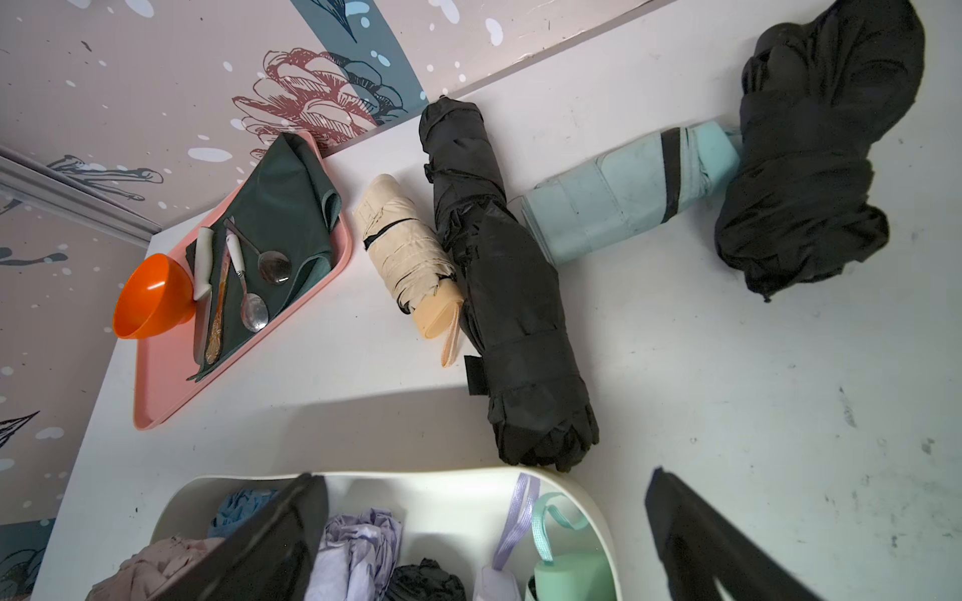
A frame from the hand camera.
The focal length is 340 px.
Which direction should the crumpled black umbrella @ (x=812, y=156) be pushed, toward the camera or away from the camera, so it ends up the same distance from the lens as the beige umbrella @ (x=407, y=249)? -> away from the camera
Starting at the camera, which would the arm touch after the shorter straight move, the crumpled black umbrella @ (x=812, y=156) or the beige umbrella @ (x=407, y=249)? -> the crumpled black umbrella
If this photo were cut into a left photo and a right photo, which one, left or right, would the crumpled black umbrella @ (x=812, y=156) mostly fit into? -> right
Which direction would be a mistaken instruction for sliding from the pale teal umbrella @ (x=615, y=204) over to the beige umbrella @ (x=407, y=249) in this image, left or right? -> right
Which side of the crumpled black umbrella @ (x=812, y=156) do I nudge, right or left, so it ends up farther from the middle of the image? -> left
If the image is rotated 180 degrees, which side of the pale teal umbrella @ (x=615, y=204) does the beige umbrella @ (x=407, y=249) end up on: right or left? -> right
